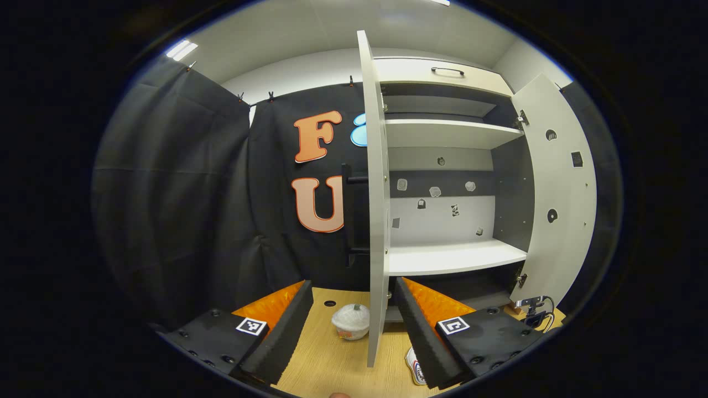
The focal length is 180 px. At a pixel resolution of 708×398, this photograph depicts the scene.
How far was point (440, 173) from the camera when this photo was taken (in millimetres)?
714

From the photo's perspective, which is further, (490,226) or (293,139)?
(293,139)

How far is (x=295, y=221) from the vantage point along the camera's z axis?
0.973 meters

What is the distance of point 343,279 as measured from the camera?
955mm

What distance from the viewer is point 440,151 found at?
0.711 m

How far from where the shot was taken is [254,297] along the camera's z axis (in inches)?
32.55

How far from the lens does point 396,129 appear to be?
19.67 inches

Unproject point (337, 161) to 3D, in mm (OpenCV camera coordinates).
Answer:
(-92, -238, 918)

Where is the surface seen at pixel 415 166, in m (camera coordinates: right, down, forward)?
(0.268, -0.171, 0.734)

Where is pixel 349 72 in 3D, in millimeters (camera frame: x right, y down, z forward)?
(-35, -1012, 929)

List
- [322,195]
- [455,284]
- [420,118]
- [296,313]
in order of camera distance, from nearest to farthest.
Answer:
[296,313] → [455,284] → [420,118] → [322,195]

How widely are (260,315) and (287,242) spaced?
1.008 metres

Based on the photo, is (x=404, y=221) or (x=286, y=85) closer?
(x=404, y=221)

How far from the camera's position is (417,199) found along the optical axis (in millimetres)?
738

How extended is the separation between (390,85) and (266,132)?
88.5cm

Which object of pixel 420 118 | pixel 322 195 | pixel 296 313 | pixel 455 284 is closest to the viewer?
pixel 296 313

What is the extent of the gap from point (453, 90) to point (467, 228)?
66.2 cm

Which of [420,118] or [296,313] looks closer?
[296,313]

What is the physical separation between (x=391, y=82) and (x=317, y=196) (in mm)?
721

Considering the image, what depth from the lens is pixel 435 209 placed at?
2.376 feet

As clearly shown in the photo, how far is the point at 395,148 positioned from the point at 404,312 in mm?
749

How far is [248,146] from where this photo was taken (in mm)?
1003

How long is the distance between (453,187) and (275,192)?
3.160 ft
